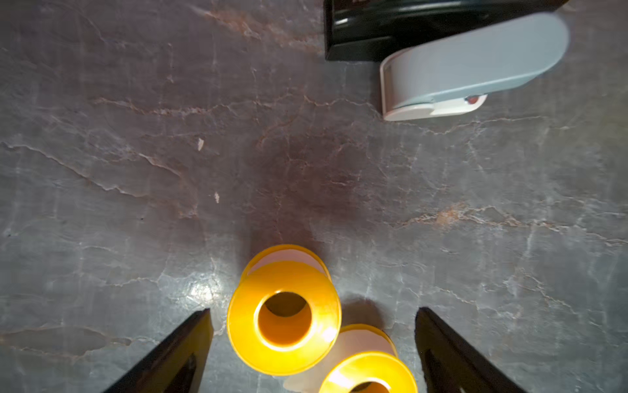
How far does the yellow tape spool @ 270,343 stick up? ~23 mm
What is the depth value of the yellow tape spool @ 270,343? ~112 mm
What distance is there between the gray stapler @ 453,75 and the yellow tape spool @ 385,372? ~143 mm
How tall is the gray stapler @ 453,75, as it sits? ~50 mm
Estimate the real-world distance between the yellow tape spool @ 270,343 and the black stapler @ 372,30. ~150 mm
